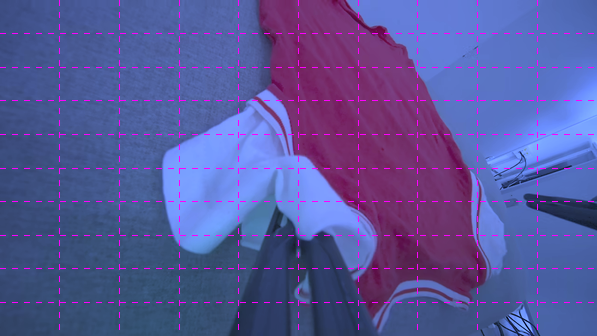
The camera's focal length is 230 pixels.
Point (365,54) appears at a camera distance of 26.4 cm.
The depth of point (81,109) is 10.3 cm.
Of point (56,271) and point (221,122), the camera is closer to point (56,271).
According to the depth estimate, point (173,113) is 12.5 cm from the camera.
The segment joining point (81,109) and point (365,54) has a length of 26.0 cm.
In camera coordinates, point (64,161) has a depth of 9.5 cm.
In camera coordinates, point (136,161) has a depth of 11.0 cm.
